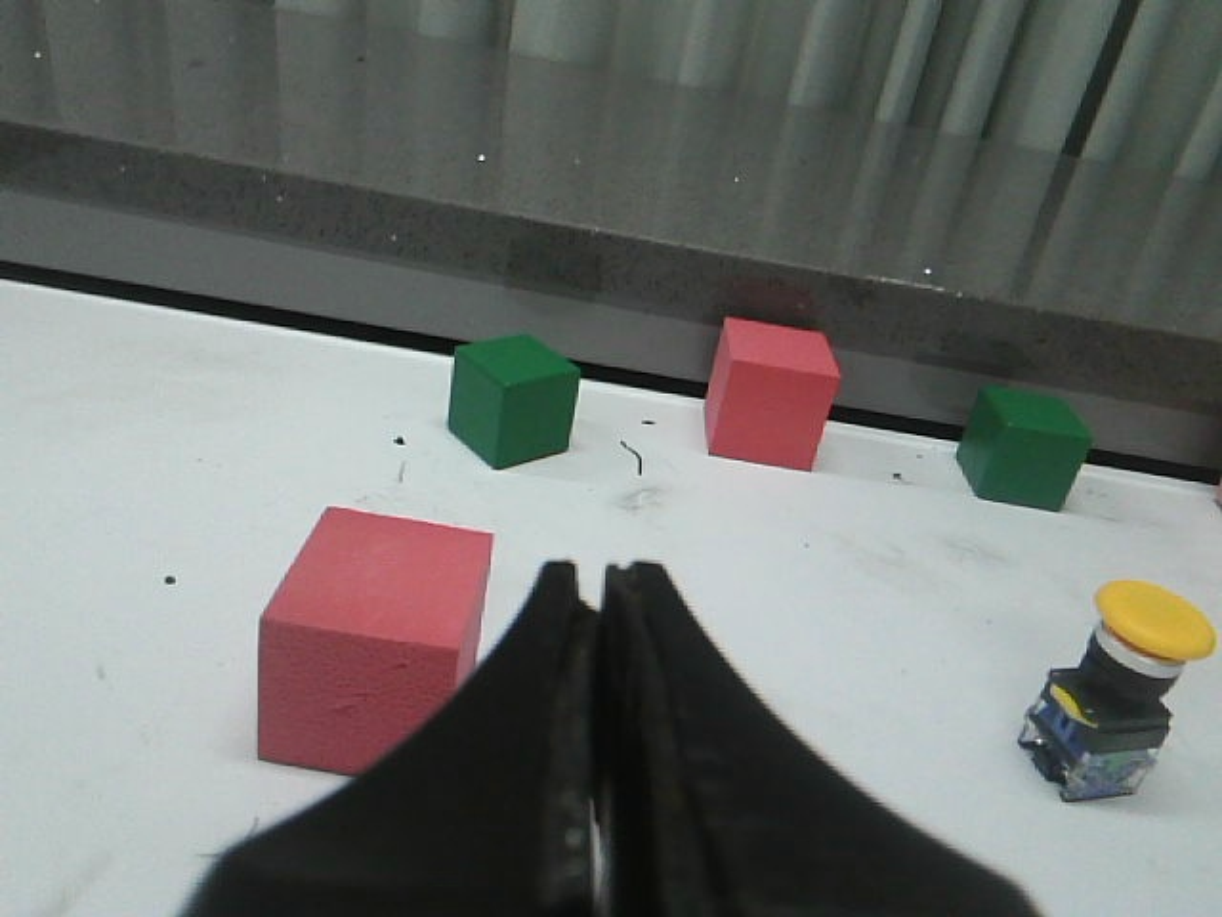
The true width of the green cube located at (510, 386) is sixty-three millimetres.
As for the yellow-capped button located at (1148, 616) and the large red cube located at (371, 619), the farther away is the yellow-capped button.
From where the picture was taken, the green cube located at (510, 386) is about four hundred fifty-three millimetres away.
